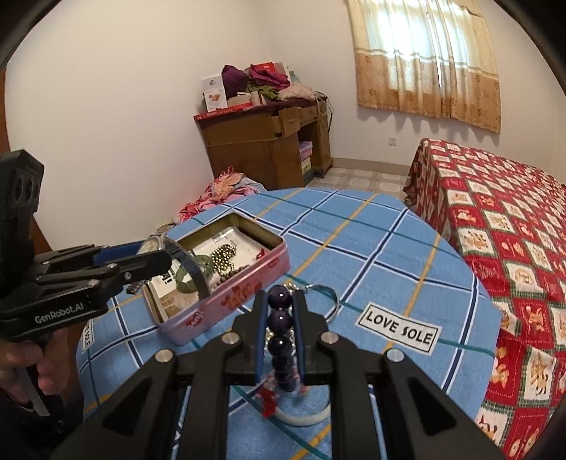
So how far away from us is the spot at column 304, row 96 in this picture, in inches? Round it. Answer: 52
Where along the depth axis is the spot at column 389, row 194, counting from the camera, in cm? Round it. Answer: 162
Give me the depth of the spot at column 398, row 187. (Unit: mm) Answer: 1693
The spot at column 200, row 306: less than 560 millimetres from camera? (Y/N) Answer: Y
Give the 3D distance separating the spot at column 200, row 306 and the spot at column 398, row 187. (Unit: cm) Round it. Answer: 197
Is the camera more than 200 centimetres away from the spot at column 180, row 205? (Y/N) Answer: N
